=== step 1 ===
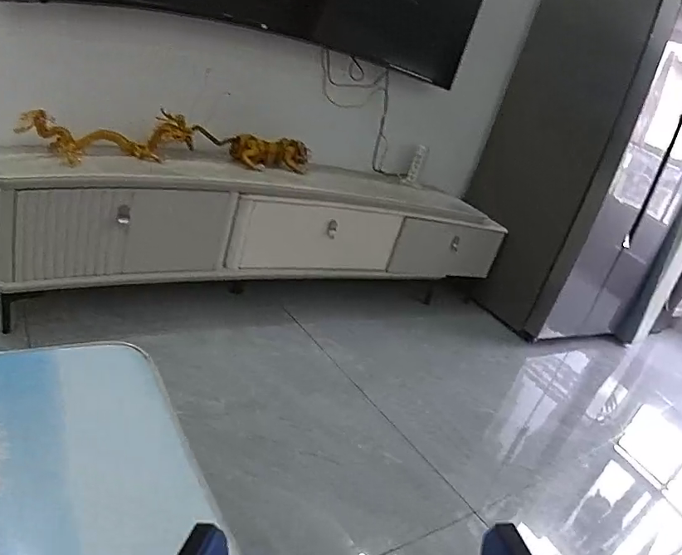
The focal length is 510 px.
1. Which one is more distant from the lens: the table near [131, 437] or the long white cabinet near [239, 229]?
long white cabinet
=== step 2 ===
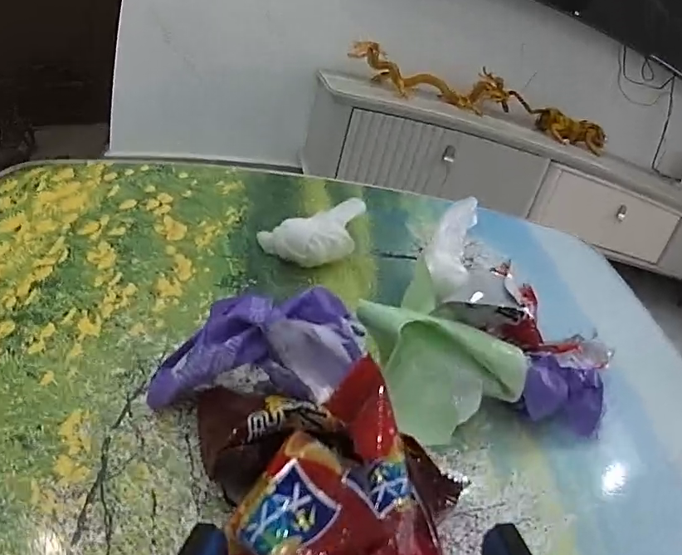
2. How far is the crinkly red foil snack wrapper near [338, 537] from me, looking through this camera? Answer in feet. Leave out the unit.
0.4
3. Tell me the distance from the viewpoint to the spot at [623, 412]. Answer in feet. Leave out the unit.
0.9
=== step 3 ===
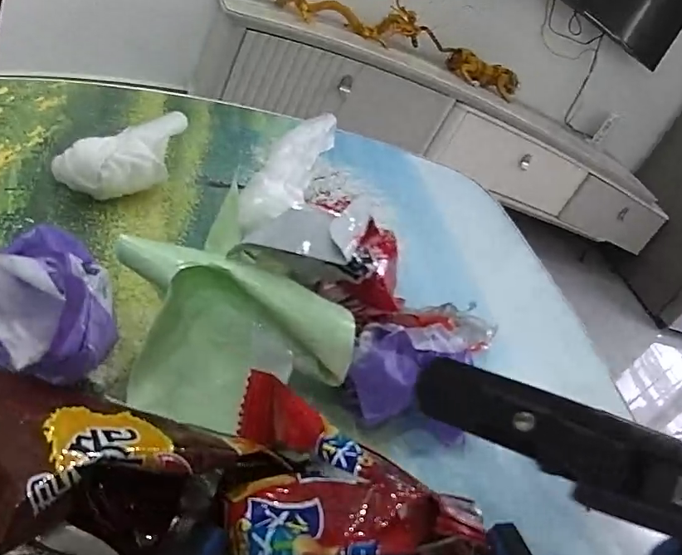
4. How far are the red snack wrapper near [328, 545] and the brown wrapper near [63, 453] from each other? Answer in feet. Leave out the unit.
0.2
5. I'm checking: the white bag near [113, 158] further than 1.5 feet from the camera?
No.
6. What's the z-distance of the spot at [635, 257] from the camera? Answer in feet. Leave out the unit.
6.5
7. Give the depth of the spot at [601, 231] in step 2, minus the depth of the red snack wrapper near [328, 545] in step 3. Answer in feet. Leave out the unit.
4.6
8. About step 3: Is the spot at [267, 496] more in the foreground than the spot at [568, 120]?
Yes.
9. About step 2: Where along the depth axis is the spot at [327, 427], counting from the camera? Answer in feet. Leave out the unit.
0.5
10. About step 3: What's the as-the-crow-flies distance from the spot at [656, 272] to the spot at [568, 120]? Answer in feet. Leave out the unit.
2.4
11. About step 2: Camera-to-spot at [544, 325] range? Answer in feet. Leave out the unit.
1.1
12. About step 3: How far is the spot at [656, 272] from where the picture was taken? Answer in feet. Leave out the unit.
6.2
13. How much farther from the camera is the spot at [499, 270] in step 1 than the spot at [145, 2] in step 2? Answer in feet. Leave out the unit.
2.9
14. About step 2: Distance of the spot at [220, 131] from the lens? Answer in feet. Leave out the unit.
4.9
